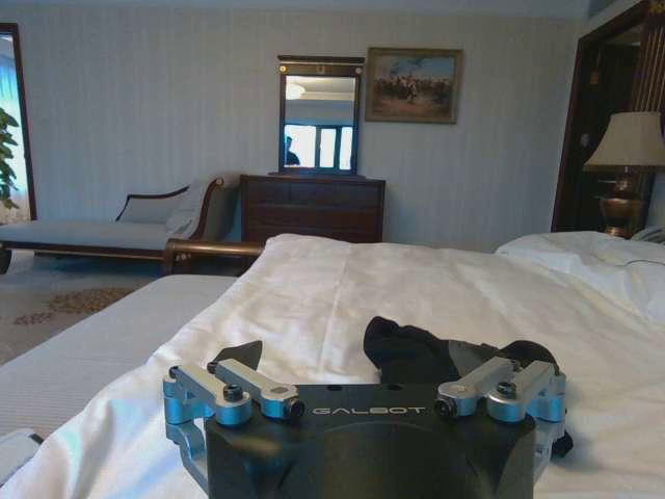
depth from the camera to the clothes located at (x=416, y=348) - 574 millimetres.
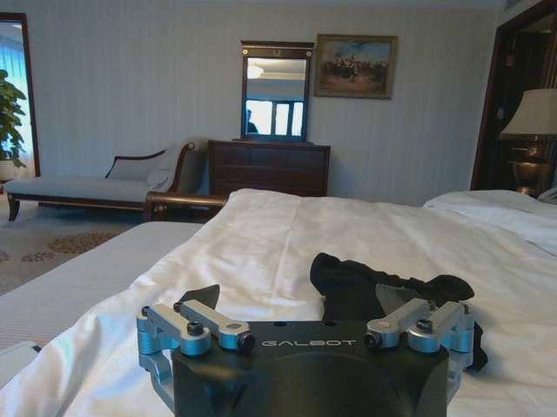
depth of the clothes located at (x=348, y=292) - 543 millimetres.
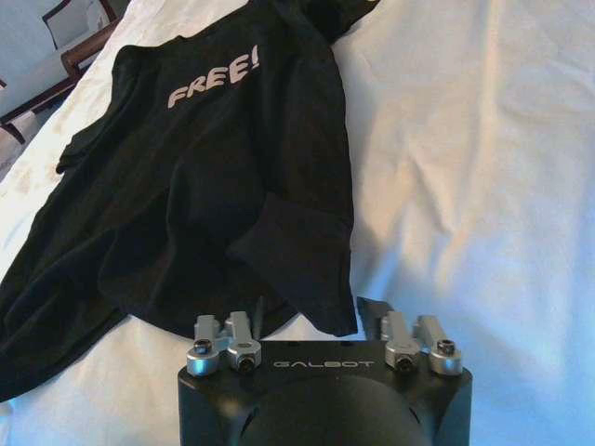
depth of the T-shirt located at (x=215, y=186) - 323 millimetres.
